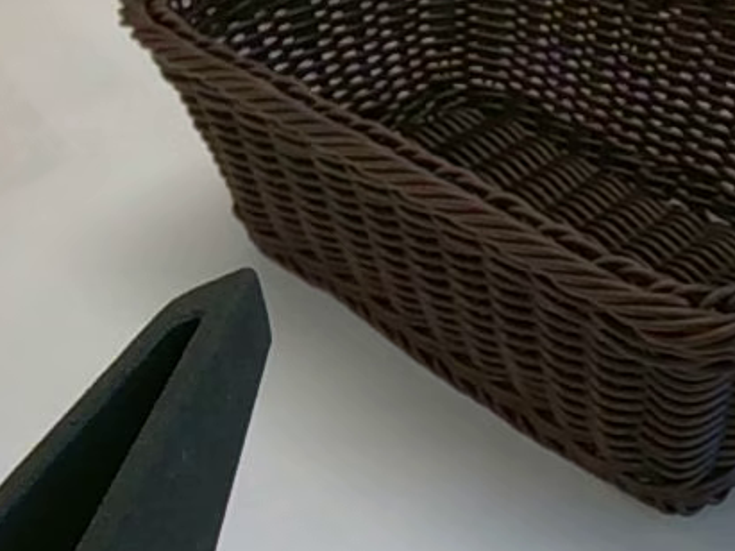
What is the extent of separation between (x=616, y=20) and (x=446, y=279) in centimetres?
19.1

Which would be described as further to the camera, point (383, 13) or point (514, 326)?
point (383, 13)

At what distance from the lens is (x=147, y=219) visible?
1.704ft

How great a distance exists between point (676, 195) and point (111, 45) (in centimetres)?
34.6

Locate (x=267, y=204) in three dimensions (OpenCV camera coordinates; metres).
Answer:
(-0.034, -0.025, 0.443)

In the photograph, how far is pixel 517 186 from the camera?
0.50 meters

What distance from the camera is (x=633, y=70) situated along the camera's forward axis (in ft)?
1.61

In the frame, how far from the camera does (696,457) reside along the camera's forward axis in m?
0.31

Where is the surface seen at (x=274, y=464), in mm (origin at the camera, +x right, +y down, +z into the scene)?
(-28, 61, 383)

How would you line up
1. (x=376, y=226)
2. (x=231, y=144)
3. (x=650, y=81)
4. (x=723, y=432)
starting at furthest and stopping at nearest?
(x=650, y=81)
(x=231, y=144)
(x=376, y=226)
(x=723, y=432)

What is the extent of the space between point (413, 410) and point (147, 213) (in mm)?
182

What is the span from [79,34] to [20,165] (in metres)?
0.15

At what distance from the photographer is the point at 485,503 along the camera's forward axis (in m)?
0.35

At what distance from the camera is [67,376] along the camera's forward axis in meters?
0.43

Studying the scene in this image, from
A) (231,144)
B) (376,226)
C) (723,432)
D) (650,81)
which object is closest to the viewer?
(723,432)

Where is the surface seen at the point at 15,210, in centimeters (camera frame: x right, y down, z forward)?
(-14.7, -2.7, 53.9)

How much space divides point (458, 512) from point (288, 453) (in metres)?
0.06

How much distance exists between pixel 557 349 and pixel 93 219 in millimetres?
261

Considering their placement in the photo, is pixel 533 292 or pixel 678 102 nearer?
pixel 533 292

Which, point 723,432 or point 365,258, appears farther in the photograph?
point 365,258

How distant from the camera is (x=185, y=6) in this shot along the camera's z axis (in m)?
0.46

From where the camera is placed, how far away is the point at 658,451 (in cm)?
31.8

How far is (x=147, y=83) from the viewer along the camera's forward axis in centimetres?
63.8
